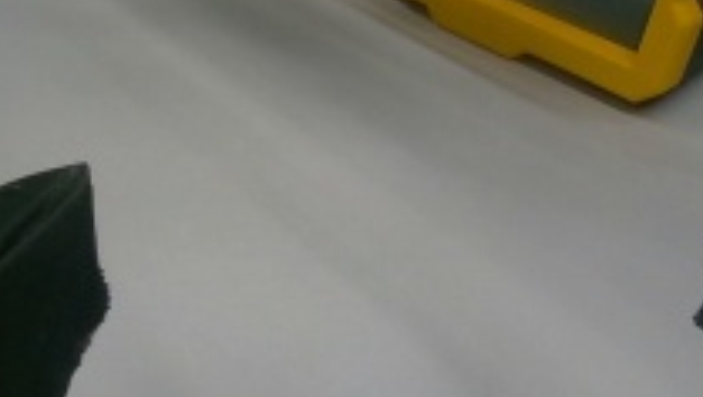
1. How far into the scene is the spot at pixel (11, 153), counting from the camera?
around 0.276 meters
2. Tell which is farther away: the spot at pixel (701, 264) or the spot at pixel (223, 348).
the spot at pixel (701, 264)
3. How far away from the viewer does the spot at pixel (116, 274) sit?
around 0.233 meters
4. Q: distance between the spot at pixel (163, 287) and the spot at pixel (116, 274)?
around 0.017 meters
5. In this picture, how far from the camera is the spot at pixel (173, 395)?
around 0.201 meters
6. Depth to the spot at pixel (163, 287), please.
around 0.231 meters
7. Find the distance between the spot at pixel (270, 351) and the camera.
around 0.215 meters
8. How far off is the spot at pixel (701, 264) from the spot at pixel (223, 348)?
around 0.169 meters
